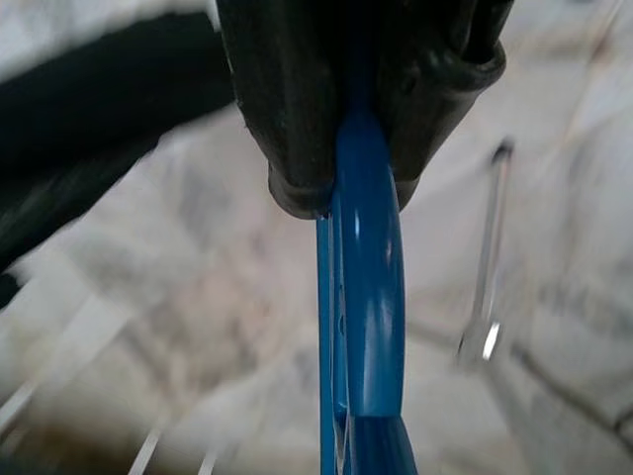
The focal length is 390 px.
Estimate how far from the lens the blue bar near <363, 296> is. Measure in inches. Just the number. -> 2.5
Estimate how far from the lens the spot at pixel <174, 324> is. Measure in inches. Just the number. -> 38.0
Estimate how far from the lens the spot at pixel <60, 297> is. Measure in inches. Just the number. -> 37.5
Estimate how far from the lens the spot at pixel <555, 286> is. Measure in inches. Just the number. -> 32.9
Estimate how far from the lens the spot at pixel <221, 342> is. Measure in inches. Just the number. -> 38.8
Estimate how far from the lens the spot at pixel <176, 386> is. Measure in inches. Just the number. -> 42.4
